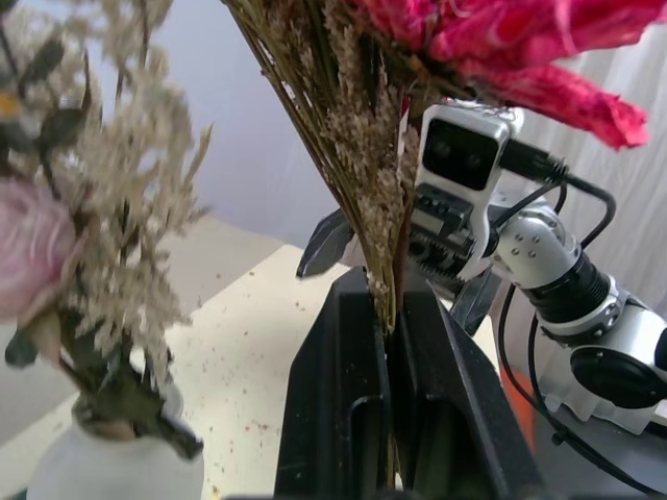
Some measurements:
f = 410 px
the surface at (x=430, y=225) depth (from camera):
231mm
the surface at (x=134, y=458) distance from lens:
172mm
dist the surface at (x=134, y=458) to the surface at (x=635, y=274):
1275mm
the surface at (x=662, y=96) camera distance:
954mm
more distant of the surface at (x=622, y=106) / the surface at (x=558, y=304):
The surface at (x=558, y=304)
